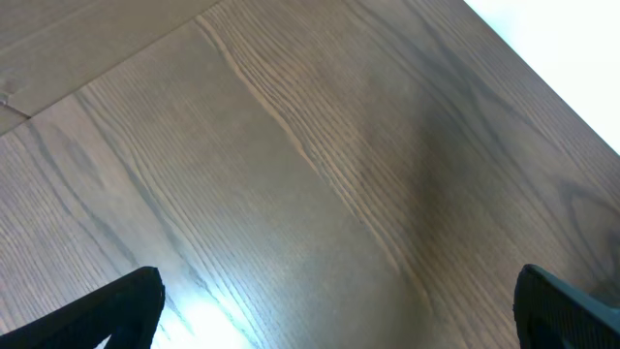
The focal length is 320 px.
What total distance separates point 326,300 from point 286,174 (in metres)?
0.165

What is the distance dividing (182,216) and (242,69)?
0.714ft

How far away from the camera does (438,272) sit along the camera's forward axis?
0.396 m

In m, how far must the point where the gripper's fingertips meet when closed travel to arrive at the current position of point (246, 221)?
0.314

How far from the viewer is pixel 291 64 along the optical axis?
45.0 centimetres

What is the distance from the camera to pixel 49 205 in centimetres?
38.9

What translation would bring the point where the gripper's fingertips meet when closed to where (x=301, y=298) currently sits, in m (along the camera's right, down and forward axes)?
(-0.011, 0.115, 0.285)

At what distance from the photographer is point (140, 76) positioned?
0.433 m

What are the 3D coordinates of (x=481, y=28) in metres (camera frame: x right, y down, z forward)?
(0.264, -0.227, 0.483)

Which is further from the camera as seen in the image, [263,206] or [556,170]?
[556,170]

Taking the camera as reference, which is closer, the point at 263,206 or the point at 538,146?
the point at 263,206

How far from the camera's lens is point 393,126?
0.438 meters

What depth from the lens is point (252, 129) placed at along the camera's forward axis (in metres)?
0.425

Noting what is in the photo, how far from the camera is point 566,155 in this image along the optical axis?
0.442m

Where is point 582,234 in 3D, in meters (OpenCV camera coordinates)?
(0.364, 0.079, 0.418)

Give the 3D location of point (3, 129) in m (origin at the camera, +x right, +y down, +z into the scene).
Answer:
(-0.398, -0.059, 0.402)

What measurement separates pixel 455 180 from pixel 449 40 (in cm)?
21.9

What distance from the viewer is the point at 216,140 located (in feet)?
1.375

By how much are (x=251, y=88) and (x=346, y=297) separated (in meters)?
0.302

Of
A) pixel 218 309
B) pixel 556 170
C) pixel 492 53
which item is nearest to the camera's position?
pixel 218 309

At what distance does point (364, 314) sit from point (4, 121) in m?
0.515

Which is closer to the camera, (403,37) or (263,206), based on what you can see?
(263,206)

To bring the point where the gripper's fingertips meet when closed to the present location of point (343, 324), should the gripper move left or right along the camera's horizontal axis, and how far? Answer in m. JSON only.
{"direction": "right", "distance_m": 0.039}

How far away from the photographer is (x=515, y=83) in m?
0.464

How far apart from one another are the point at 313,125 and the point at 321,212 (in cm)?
11.9

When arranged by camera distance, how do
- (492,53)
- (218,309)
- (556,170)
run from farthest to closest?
(492,53)
(556,170)
(218,309)

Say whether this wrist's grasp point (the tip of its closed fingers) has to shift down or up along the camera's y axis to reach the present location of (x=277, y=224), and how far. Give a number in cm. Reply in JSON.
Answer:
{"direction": "down", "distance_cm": 2.9}
